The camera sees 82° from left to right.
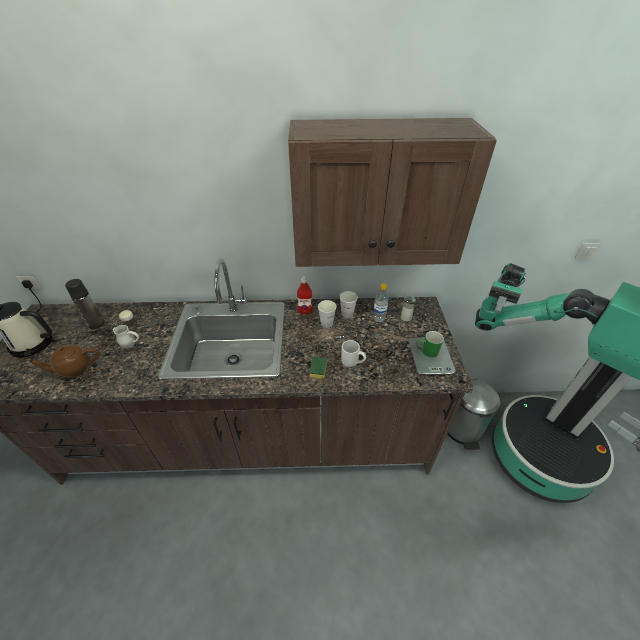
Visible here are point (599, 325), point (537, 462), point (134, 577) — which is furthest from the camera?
point (537, 462)

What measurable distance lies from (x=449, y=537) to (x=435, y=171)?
1.839m

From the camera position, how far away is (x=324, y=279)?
1926mm

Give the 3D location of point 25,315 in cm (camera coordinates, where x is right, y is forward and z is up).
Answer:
(-130.8, 163.2, 2.0)

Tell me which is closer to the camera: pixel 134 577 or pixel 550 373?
pixel 134 577

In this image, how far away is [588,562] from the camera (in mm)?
1882

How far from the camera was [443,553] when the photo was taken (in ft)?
6.277

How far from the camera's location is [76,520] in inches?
80.15

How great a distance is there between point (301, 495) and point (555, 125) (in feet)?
7.122

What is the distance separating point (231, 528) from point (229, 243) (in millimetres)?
1523

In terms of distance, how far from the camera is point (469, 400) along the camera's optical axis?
215.6 cm

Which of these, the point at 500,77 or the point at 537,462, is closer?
the point at 500,77

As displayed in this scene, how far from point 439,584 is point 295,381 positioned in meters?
1.269

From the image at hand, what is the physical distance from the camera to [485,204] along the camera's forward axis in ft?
5.459

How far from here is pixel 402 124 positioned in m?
1.355

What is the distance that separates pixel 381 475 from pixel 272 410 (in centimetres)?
93.3

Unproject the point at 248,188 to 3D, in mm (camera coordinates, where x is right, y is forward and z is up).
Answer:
(-308, 1585, 567)

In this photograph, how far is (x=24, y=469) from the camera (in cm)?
224.9

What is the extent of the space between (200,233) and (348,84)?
2.927ft

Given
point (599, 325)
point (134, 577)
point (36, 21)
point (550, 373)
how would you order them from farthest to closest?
point (550, 373)
point (134, 577)
point (599, 325)
point (36, 21)

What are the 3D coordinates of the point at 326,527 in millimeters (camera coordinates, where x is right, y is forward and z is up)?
(35, 2006, -1132)

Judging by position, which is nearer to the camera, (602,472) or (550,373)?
(602,472)

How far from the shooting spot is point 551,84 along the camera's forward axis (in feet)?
4.429
